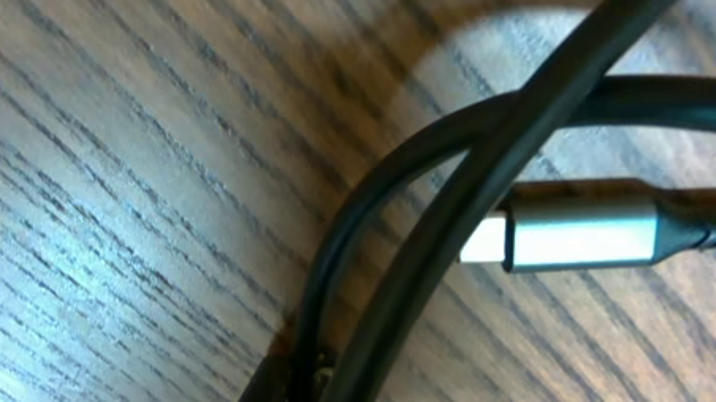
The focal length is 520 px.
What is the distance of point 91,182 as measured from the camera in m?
0.076

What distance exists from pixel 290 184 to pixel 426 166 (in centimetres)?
2.1

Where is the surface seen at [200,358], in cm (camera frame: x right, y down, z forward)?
(-2.9, 2.9, 9.3)

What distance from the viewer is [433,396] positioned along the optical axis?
0.100m

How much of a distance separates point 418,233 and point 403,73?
0.023 metres

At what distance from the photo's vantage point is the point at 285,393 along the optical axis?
0.253 ft

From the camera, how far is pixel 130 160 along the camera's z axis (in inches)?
2.97

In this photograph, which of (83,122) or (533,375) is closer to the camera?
(83,122)

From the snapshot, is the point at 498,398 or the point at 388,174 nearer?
the point at 388,174

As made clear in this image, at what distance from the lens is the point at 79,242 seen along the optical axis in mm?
81

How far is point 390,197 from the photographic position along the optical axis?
0.255 feet

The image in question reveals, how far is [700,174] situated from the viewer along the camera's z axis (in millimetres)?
82

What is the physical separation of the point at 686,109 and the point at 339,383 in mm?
55

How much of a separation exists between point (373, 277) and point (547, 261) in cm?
2.7

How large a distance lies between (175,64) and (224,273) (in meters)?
0.035

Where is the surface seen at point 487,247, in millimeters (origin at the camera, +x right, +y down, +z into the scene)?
(20, 7, 83)

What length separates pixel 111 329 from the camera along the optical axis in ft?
0.293

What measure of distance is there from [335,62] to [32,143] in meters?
0.047

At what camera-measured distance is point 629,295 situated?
0.301ft

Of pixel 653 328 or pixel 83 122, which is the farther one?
pixel 653 328

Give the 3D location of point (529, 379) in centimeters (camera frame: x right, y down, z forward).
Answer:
(3.2, 3.3, 9.9)
